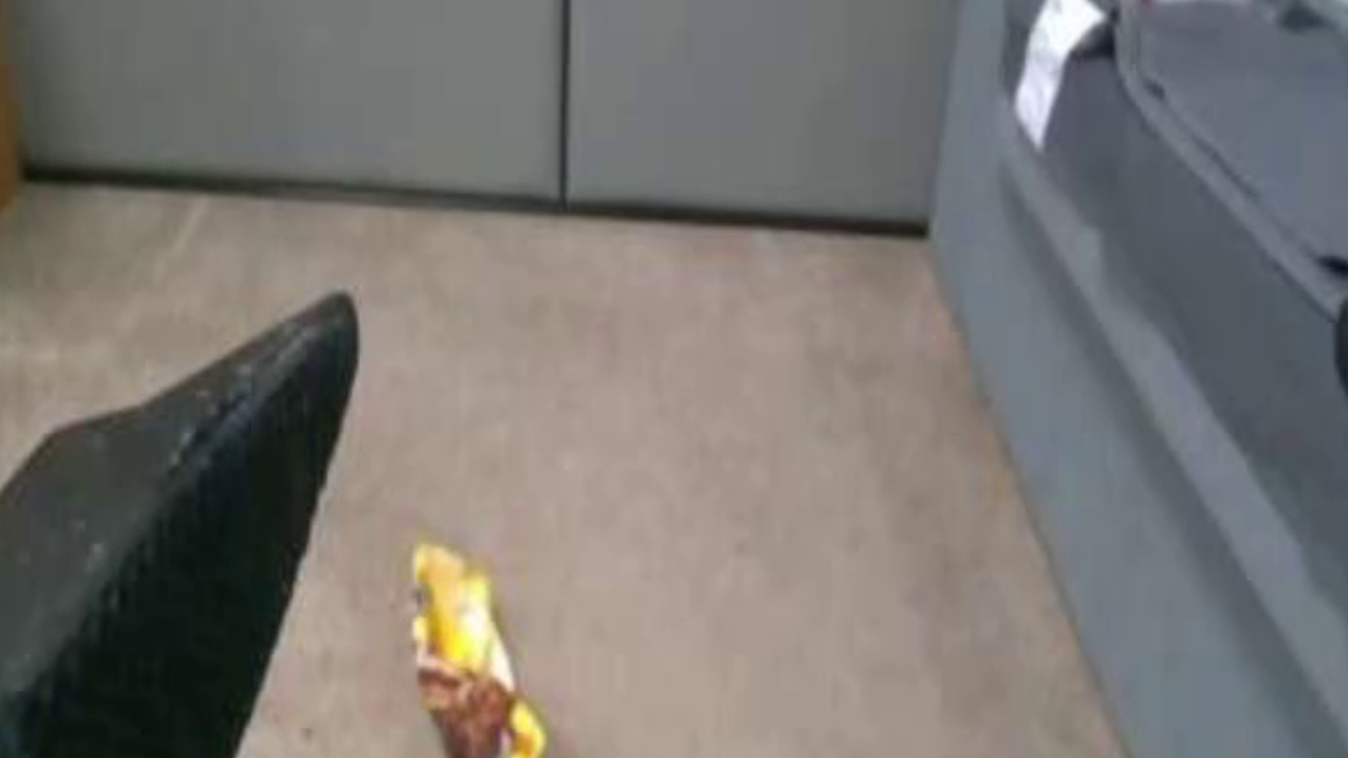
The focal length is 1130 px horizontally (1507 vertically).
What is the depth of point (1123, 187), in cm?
72.0
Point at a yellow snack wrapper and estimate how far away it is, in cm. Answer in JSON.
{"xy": [491, 733], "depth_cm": 61.9}
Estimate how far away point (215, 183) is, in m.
1.20
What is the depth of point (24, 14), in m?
1.11
